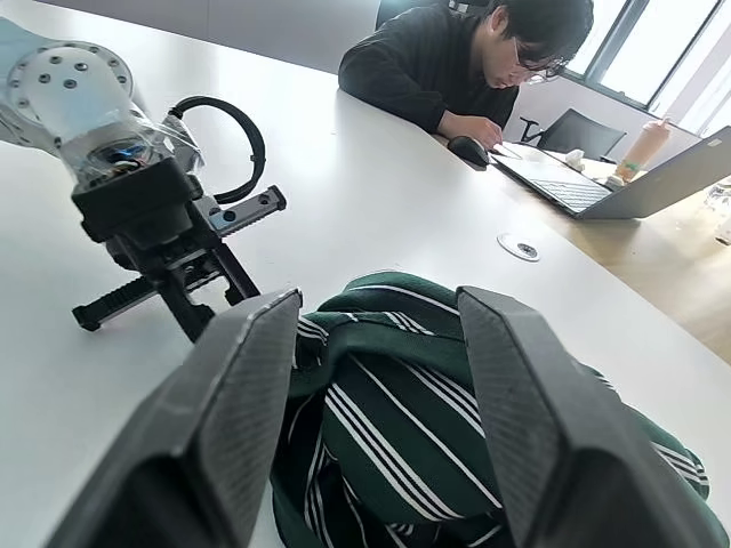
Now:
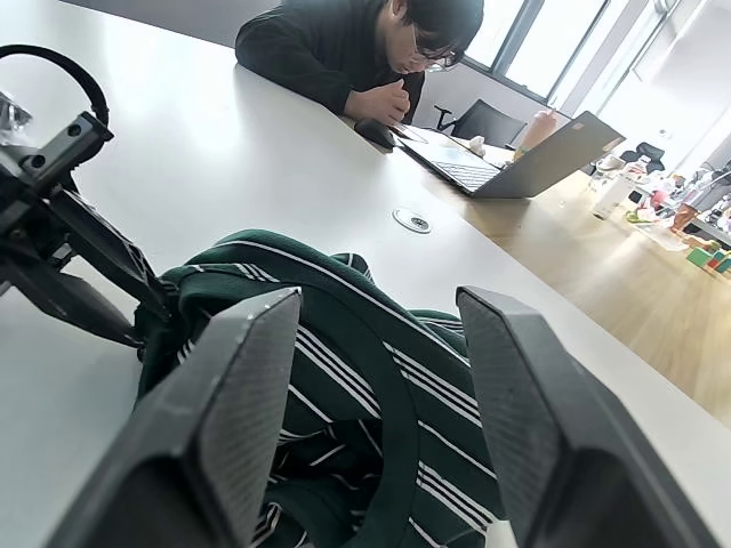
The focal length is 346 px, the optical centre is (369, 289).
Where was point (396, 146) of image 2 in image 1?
[490, 164]
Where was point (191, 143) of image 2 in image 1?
[306, 170]
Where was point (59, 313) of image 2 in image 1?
hidden
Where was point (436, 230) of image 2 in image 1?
[545, 257]
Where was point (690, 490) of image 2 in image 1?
out of view
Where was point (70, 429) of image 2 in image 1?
hidden
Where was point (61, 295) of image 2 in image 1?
hidden
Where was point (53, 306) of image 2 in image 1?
hidden
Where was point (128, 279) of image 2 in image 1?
hidden
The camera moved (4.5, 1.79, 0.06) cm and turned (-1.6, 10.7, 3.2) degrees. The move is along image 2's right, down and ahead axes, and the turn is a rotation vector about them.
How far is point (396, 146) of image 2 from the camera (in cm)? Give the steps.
In image 1: (490, 164)
Lens distortion: small
Without the rotation = (490, 164) rotated by (1.6, -10.7, -3.2) degrees = (415, 154)
Shift in x = 415 - 396 = 19 px
Pixels from centre = 415 - 369 = 46 px
Depth = (focal length * move right - pixels from centre * move ahead) / shift = (346 * 4.5 - 46 * 0.06) / 19 = (1557 - 2.76) / 19 = 1554.24 / 19 = 81.8 cm
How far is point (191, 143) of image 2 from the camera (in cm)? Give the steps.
In image 1: (306, 170)
Lens distortion: small
Without the rotation = (306, 170) rotated by (1.6, -10.7, -3.2) degrees = (228, 158)
Shift in x = 228 - 191 = 37 px
Pixels from centre = 228 - 369 = -141 px
Depth = (focal length * move right - pixels from centre * move ahead) / shift = (346 * 4.5 - (-141) * 0.06) / 37 = (1557 - (-8.46)) / 37 = 1565.46 / 37 = 42.3 cm
